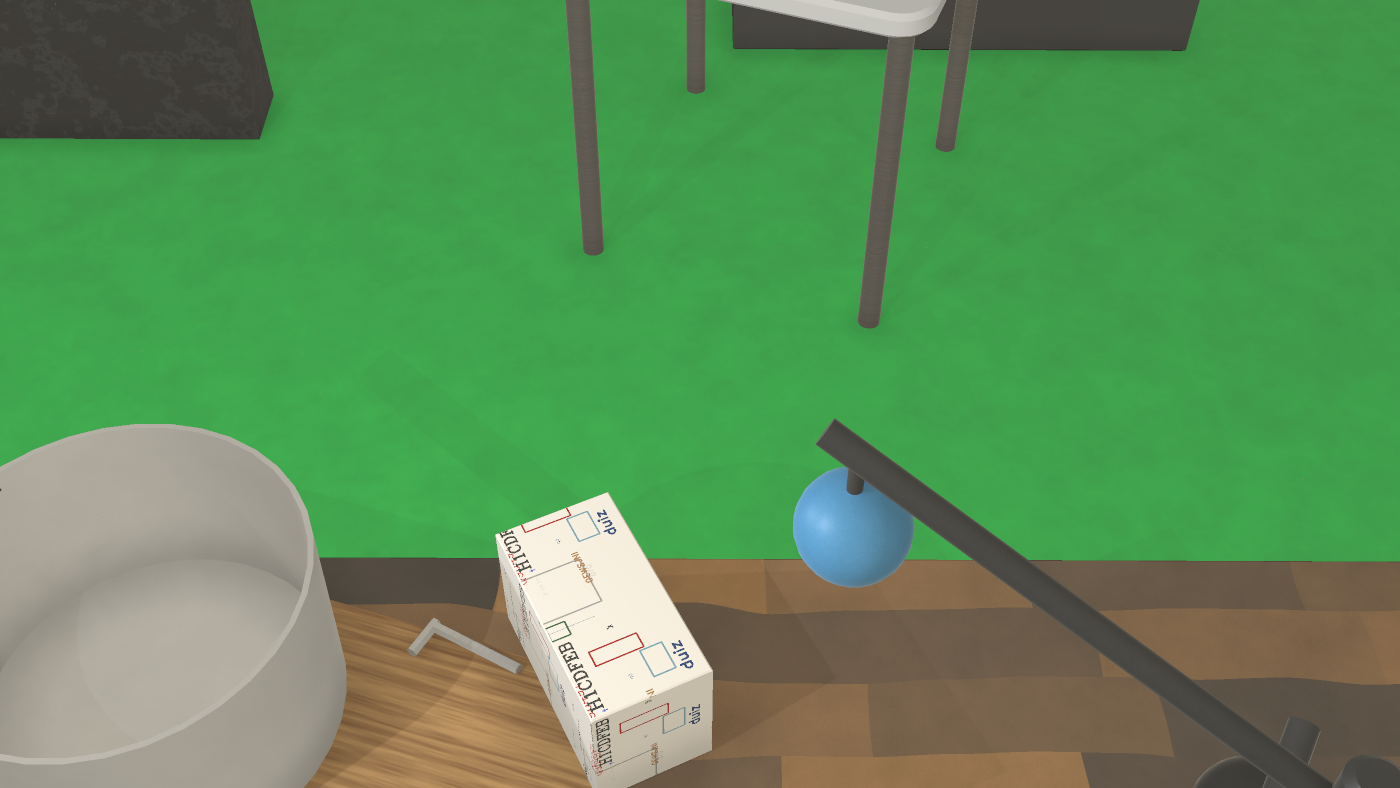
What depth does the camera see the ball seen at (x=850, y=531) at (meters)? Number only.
0.324

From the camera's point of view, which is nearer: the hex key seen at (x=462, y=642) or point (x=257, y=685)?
point (x=257, y=685)

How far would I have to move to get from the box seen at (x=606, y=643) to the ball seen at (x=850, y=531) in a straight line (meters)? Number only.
0.453

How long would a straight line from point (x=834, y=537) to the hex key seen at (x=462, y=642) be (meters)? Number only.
0.556

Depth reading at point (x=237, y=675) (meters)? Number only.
0.833

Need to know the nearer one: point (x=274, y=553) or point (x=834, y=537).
point (x=834, y=537)

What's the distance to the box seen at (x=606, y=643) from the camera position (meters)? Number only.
0.761

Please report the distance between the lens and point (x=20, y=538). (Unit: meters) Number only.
0.817

